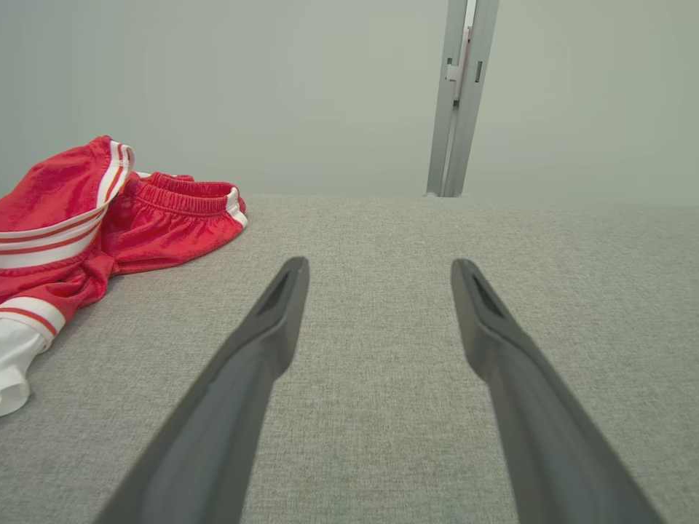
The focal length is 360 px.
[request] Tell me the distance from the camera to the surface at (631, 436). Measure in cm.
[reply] 18.5
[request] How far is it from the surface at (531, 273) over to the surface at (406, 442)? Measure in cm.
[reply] 18.7
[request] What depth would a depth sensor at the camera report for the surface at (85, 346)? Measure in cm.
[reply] 24.2
